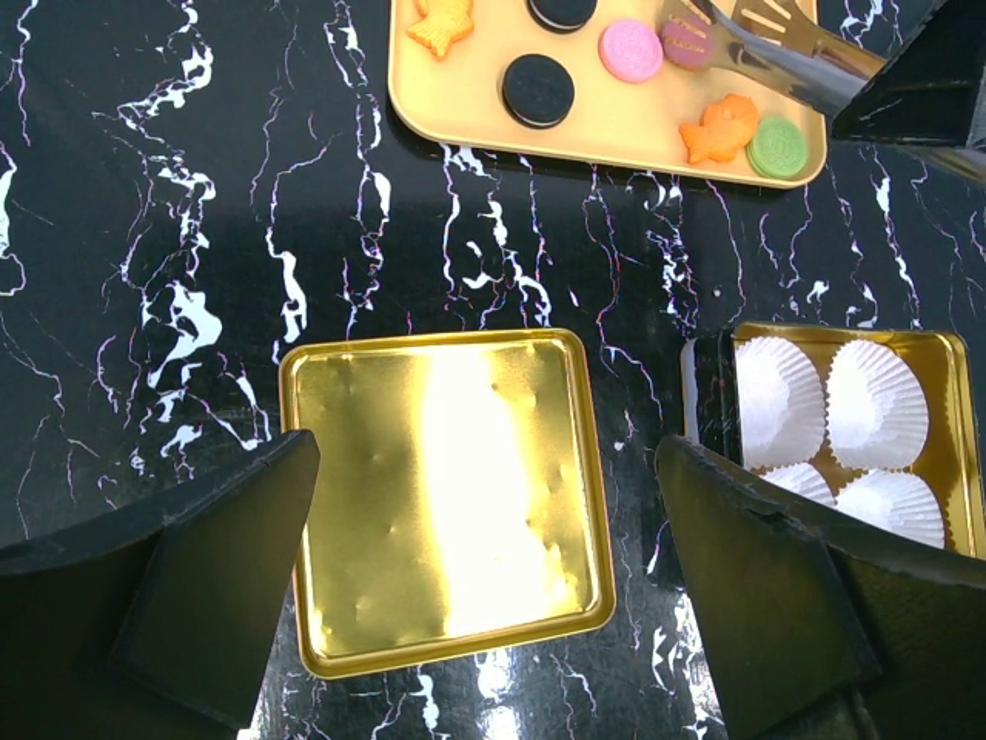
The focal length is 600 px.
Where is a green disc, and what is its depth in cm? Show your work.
Pixel: (778, 150)
Edge pixels: (754, 136), (804, 164)
Apparent size = √((804 − 754)² + (164 − 136)²) = 57 px
True size ≈ 4.1 cm
Distance from the camera = focal length × true size ÷ apparent size = 600 × 4.1 ÷ 57 = 43.2 cm
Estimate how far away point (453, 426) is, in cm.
34.7
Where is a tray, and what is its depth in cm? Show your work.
Pixel: (456, 540)
Edge pixels: (430, 336), (460, 654)
Apparent size = √((460 − 430)² + (654 − 336)²) = 319 px
True size ≈ 17.9 cm
Distance from the camera = focal length × true size ÷ apparent size = 600 × 17.9 ÷ 319 = 33.7 cm
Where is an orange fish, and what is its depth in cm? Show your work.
Pixel: (731, 122)
Edge pixels: (706, 111), (736, 152)
Apparent size = √((736 − 706)² + (152 − 111)²) = 51 px
True size ≈ 3.5 cm
Distance from the camera = focal length × true size ÷ apparent size = 600 × 3.5 ÷ 51 = 41.2 cm
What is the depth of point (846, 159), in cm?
44.3
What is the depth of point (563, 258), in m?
0.380
